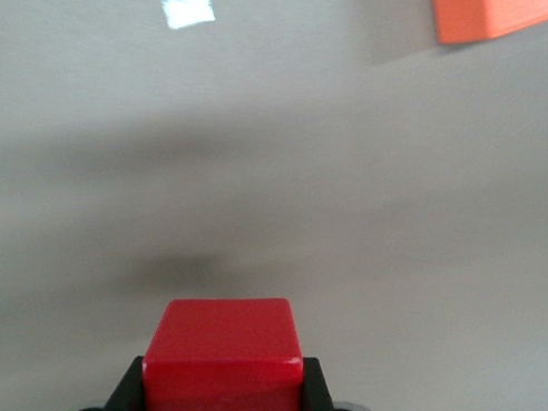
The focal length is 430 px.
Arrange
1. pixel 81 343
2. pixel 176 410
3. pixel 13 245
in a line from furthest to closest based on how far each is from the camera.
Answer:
pixel 81 343
pixel 13 245
pixel 176 410

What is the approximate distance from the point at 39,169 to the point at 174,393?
0.582 ft

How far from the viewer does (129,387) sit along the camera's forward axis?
0.428ft

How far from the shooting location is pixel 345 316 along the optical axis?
0.321 m

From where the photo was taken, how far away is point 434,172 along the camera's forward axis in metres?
0.305

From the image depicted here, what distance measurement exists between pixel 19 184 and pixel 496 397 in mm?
409

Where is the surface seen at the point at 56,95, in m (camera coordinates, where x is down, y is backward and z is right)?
(-0.062, -0.238, -0.123)

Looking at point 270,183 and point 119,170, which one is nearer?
point 119,170

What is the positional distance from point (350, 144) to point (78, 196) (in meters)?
0.174

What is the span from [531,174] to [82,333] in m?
0.337

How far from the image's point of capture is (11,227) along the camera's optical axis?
25.1cm

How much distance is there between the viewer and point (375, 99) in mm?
282

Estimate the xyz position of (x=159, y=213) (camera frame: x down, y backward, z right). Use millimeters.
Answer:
(5, -269, -72)

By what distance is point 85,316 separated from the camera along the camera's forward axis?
276 mm

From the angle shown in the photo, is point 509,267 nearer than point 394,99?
No

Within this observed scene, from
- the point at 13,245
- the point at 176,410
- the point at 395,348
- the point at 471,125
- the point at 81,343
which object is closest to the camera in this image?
the point at 176,410

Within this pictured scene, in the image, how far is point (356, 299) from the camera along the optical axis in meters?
0.319

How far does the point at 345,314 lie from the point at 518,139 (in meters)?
0.175

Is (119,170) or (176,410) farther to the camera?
(119,170)

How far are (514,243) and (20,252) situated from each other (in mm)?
349

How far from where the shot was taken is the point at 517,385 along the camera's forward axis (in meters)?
0.381

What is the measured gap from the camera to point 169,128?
25.7 cm

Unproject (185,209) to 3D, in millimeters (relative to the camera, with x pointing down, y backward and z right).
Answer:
(3, -272, -56)
